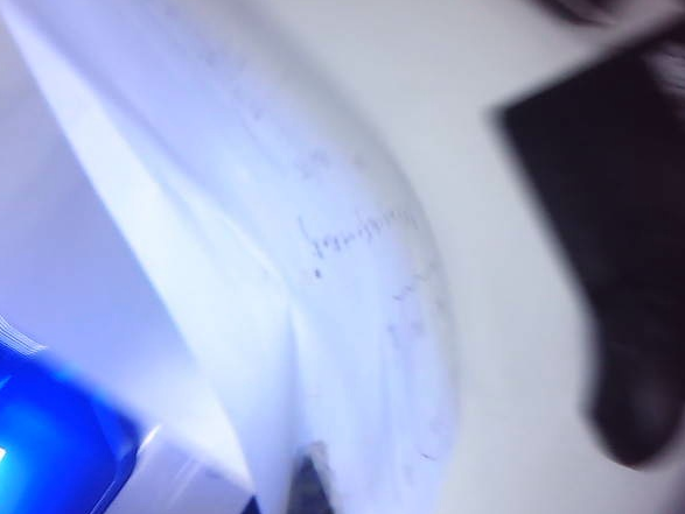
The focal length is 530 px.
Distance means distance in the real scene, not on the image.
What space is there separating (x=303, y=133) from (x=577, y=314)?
0.211 metres

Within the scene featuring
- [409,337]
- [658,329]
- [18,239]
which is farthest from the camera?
[658,329]

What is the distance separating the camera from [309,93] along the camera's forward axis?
0.998 ft

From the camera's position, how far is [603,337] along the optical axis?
35.3 centimetres

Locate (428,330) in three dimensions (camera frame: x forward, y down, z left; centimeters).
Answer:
(31.5, 4.4, -5.1)

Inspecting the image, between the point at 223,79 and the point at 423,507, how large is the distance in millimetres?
267

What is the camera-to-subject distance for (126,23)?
0.275 m

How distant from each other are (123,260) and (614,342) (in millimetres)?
306

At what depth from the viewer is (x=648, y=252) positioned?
0.363 meters

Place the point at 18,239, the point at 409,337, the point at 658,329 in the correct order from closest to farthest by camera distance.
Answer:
the point at 18,239, the point at 409,337, the point at 658,329

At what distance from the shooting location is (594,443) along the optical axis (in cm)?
34.8

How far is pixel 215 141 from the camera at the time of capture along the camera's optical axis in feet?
0.910

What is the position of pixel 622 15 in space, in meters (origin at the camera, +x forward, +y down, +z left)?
(0.372, -0.169, -0.196)

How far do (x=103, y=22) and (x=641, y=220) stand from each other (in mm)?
351

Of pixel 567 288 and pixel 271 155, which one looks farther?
pixel 567 288

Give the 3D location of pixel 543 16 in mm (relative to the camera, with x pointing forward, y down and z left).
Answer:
(353, -159, -133)

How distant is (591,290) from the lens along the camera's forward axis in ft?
1.154

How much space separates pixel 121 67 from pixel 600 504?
38.7cm

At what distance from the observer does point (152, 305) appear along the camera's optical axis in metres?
0.275

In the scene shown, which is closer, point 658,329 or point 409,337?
point 409,337

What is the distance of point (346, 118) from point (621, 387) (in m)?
0.246

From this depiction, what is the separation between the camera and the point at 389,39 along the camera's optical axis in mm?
320
